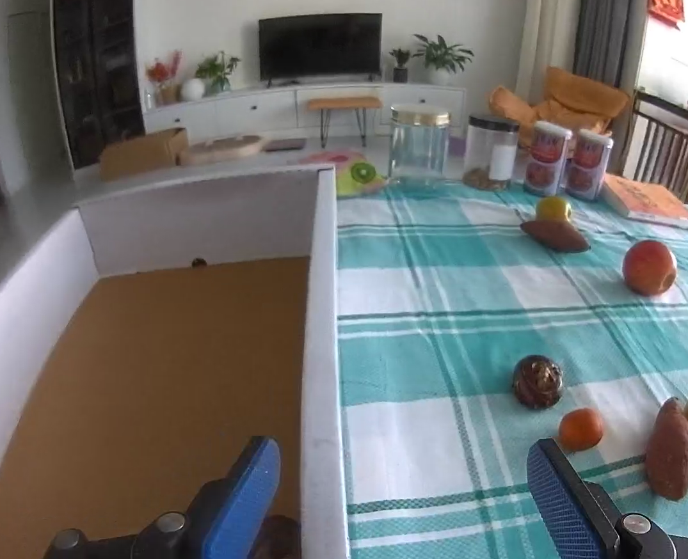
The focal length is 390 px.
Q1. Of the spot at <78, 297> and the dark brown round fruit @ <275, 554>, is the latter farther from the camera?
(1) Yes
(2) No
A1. 2

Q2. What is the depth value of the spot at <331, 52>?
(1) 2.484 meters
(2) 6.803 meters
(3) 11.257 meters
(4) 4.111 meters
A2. 1

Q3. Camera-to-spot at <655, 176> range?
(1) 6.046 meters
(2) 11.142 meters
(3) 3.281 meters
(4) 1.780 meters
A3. 4

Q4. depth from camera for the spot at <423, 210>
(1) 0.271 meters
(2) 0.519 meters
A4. 2

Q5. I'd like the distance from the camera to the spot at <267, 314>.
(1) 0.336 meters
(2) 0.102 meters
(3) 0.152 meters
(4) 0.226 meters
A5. 1

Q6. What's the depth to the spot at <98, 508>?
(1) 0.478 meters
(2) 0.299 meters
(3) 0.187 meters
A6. 3

